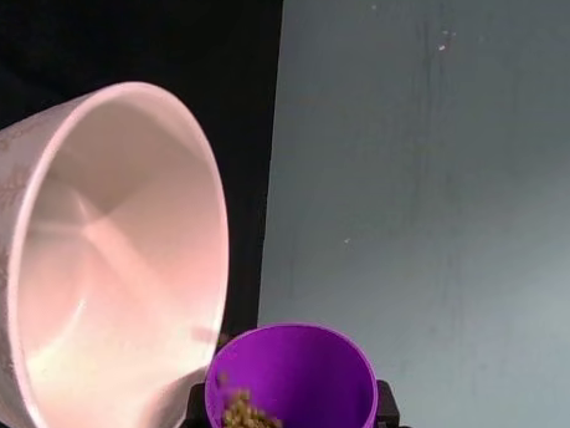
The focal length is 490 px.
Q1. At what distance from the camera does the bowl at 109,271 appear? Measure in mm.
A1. 236

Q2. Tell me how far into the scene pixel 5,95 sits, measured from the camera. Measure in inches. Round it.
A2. 8

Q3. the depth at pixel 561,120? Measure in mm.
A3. 736

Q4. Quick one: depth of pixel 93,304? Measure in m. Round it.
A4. 0.23

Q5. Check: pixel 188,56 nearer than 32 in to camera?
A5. Yes.

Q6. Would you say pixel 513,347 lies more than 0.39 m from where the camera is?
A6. Yes.

